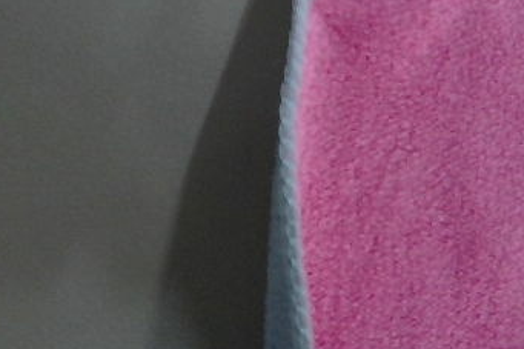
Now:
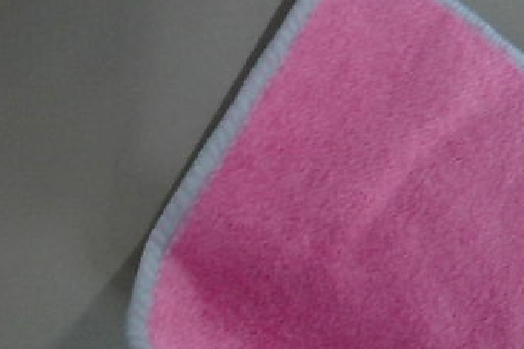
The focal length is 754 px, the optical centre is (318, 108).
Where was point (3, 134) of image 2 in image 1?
out of view
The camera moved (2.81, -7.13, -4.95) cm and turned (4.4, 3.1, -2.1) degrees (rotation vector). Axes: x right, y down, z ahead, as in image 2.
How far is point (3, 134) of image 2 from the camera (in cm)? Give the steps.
Match in image 1: out of view, so can't triangulate
Estimated depth: about 21.2 cm
